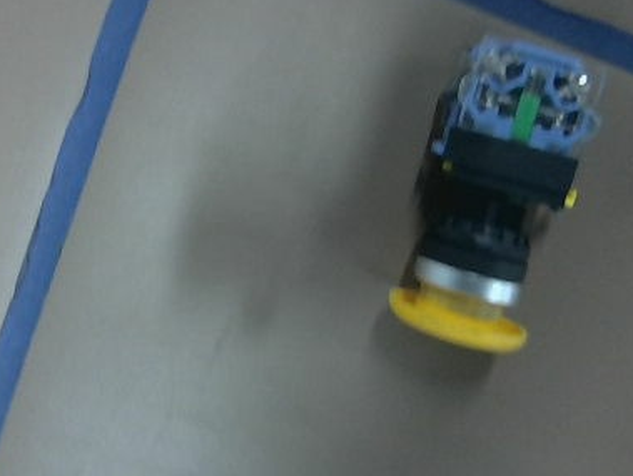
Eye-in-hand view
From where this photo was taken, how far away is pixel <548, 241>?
Roughly 23.2 cm from the viewpoint.
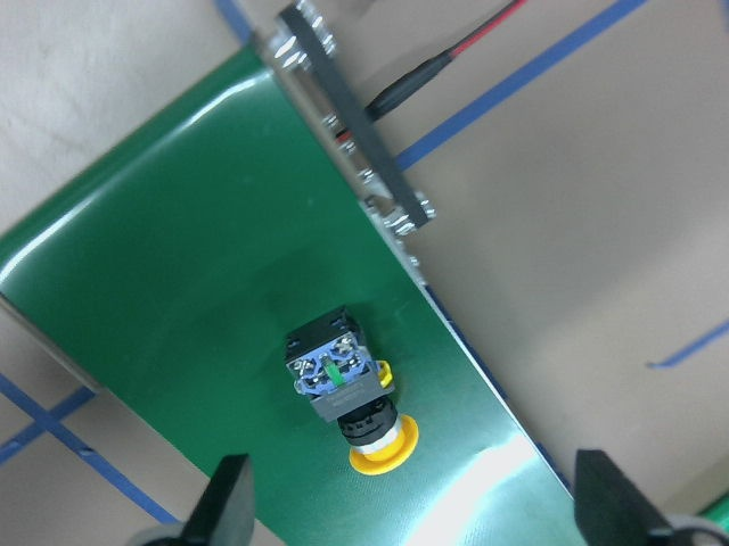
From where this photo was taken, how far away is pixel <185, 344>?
Roughly 25.1 cm from the viewpoint.
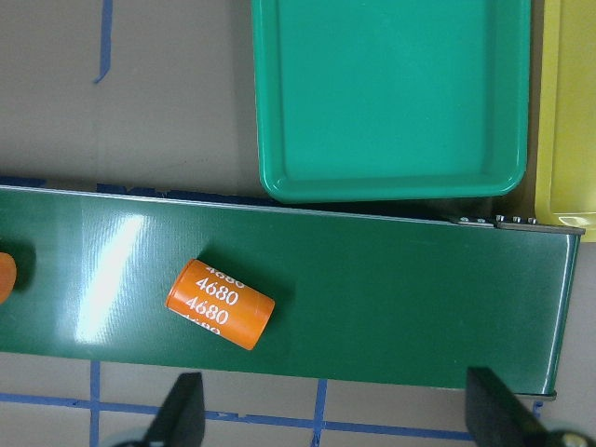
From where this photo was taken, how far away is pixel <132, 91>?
Roughly 42.7 cm from the viewpoint.
